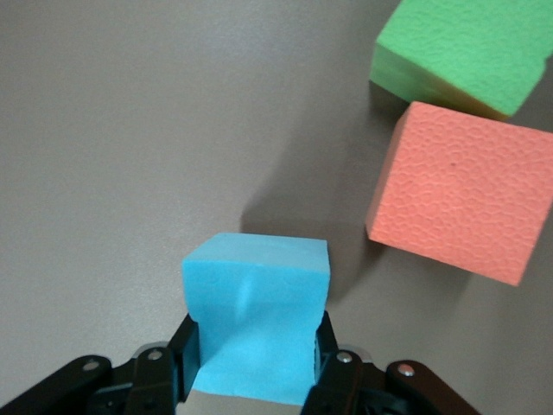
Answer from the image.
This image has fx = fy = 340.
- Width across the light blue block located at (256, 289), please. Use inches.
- Just about 2.1 in.
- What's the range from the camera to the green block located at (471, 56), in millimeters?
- Roughly 129 mm from the viewpoint.
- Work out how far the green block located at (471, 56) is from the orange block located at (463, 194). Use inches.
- Around 2.1 in, point to point.
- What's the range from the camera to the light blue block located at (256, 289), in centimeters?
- 13.4 cm, roughly.
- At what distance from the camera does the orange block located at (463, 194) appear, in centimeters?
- Estimated at 13.7 cm.
